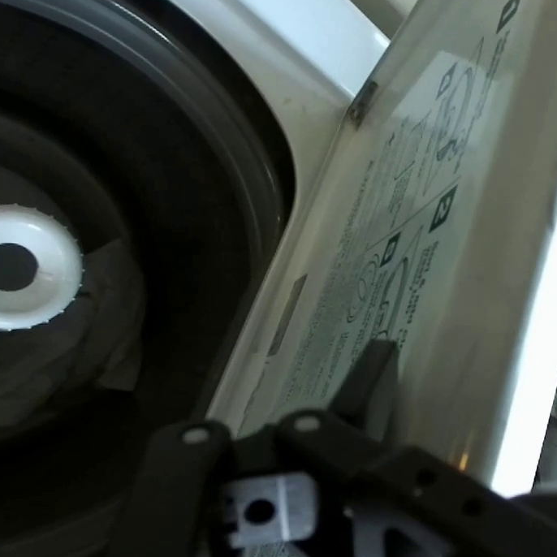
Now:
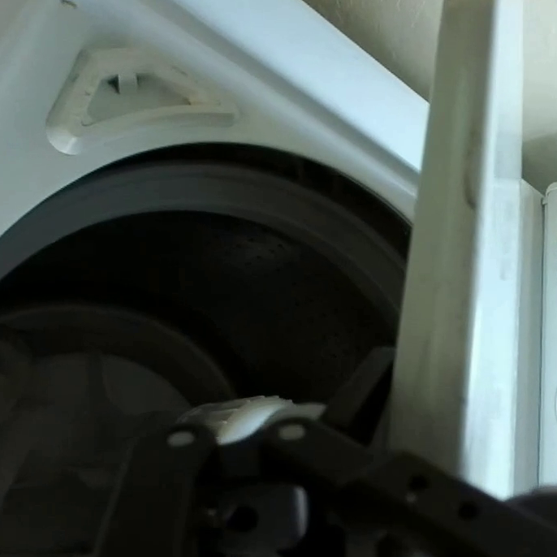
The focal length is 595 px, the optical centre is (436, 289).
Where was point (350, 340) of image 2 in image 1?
[224, 194]
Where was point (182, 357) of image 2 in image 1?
[72, 181]
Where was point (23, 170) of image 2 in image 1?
out of view
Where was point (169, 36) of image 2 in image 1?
out of view
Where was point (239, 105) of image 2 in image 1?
out of view
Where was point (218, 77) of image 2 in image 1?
out of view
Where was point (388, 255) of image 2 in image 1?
[220, 97]
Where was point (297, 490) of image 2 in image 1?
on the gripper
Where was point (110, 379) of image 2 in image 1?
out of view
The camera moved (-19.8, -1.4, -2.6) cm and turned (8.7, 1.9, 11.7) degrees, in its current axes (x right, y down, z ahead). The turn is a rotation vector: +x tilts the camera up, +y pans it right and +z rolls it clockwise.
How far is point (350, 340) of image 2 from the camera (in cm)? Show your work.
In image 1: (224, 194)
Lens distortion: small
Without the rotation = (224, 194) rotated by (-8.7, -1.9, -11.7) degrees = (197, 331)
Shift in x = 197 − 350 = -153 px
Pixels from centre = 197 − 436 = -239 px
Depth = (focal length × move right − pixels from centre × move ahead) / shift = (595 × (-19.8) − (-239) × (-2.6)) / (-153) = (-11781 − 621.4) / (-153) = -12402.4 / (-153) = 81.1 cm
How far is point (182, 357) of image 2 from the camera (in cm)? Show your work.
In image 1: (72, 181)
Lens distortion: small
Without the rotation = (72, 181) rotated by (-8.7, -1.9, -11.7) degrees = (41, 349)
Shift in x = 41 − 182 = -141 px
Pixels from centre = 41 − 436 = -395 px
Depth = (focal length × move right − pixels from centre × move ahead) / shift = (595 × (-19.8) − (-395) × (-2.6)) / (-141) = (-11781 − 1027) / (-141) = -12808 / (-141) = 90.8 cm
